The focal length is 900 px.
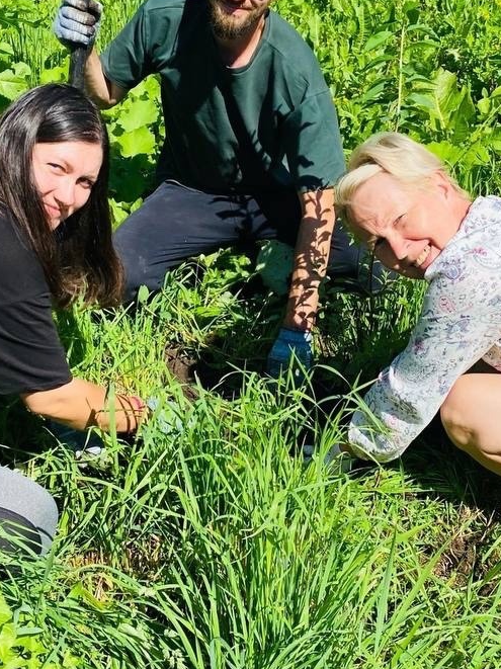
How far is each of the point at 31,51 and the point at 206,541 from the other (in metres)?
2.49

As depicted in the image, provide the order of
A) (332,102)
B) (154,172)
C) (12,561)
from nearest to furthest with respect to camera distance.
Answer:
1. (12,561)
2. (332,102)
3. (154,172)

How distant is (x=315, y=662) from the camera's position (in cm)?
176

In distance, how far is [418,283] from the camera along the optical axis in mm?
2834

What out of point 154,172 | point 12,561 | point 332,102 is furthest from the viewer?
point 154,172

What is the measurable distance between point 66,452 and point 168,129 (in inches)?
54.2

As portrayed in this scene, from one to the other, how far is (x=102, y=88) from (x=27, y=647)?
188 cm

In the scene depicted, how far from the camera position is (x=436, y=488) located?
2402 mm

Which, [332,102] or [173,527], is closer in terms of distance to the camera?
[173,527]

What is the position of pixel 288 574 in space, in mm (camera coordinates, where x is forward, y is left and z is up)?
(1825, -73, -460)

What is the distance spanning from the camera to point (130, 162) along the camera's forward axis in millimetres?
3507

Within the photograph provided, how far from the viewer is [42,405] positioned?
2.04m

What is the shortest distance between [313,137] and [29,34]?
1.63 metres

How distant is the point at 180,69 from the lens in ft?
9.74

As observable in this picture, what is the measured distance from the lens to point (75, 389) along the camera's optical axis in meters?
2.06

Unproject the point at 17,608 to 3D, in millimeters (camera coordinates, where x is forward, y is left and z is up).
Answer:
(1909, 480, -556)

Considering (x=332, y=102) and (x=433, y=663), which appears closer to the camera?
(x=433, y=663)

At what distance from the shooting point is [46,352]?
1.95 metres

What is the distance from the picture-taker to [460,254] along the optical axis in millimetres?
1967

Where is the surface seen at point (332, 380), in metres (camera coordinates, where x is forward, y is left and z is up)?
(2.95, -0.26, -0.14)

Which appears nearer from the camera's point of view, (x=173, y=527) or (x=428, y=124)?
(x=173, y=527)

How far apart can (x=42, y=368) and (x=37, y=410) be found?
14cm

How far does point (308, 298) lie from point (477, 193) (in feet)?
2.90
